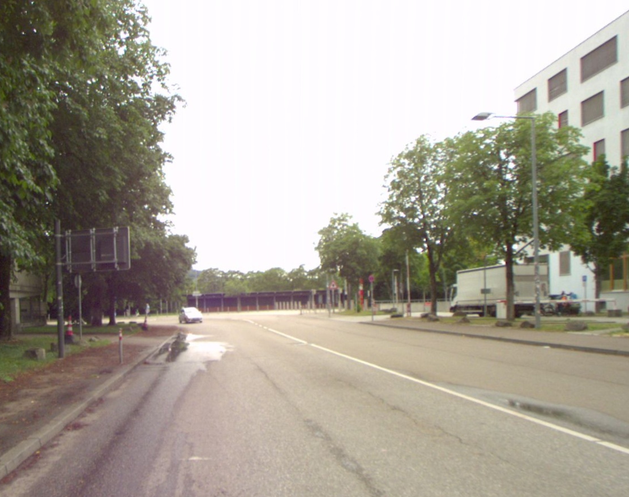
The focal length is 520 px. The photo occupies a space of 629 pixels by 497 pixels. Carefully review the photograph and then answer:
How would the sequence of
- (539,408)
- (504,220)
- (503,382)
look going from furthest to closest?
1. (504,220)
2. (503,382)
3. (539,408)

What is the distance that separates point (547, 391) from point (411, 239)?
85.9 ft

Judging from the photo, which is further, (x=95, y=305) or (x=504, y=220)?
(x=95, y=305)

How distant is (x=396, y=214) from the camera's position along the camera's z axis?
1335 inches

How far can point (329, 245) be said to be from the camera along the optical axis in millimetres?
49670

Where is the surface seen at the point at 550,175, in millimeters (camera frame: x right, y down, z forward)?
(9223, -2782, 24399)

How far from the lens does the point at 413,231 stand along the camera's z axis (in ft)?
107

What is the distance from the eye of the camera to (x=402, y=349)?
1770 cm

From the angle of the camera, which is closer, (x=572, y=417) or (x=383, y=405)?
(x=572, y=417)

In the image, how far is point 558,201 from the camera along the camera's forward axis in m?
25.1

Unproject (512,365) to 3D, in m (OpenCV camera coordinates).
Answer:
(4.59, 2.90, 13.48)

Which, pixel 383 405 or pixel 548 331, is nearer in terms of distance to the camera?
pixel 383 405

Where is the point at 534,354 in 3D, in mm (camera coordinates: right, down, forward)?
(5842, 3031, 15632)

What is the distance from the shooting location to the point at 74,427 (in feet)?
21.7

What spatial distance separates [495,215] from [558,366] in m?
15.3

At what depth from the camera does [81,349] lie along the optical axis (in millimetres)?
17433

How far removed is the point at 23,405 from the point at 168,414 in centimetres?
255

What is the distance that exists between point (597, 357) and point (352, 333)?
12.8 metres

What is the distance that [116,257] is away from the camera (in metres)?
14.7

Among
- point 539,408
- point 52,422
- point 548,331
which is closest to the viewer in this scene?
point 52,422

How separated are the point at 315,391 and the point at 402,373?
2.99m

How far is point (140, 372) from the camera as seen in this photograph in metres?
13.1

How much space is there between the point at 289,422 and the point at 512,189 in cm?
2026
